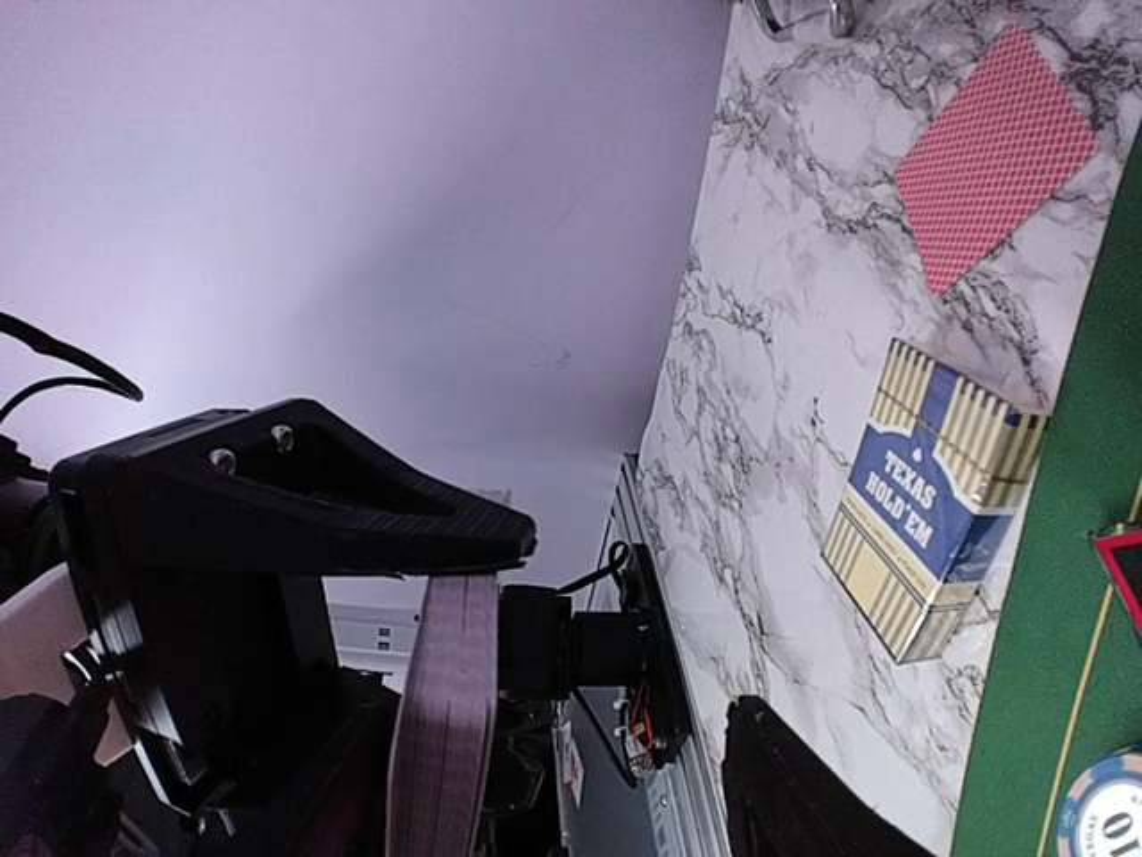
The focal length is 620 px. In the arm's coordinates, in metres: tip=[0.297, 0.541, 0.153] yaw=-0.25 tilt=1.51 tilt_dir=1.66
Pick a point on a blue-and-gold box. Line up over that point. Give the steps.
Blue-and-gold box: at (946, 459)
Spot straight below the gripper: (1074, 681)
Gap right in the image ≈ 0.002 m
Gap up in the image ≈ 0.074 m
Image right, in the arm's axes = (cos(yaw), sin(yaw)) = (cos(-0.25), sin(-0.25)) = (0.969, -0.247)
Image up, in the arm's axes = (-sin(yaw), cos(yaw)) = (0.247, 0.969)
Move = gap right × image right + gap up × image up = 0.002 × (0.969, -0.247) + 0.074 × (0.247, 0.969) = (0.020, 0.071) m
Target = tip + move = (0.297, 0.541) + (0.020, 0.071) = (0.317, 0.612) m
Length of the move = √(0.020² + 0.071²) = 0.074 m
Already lined up (within 0.02 m)? 0.074 ≥ 0.02, so no
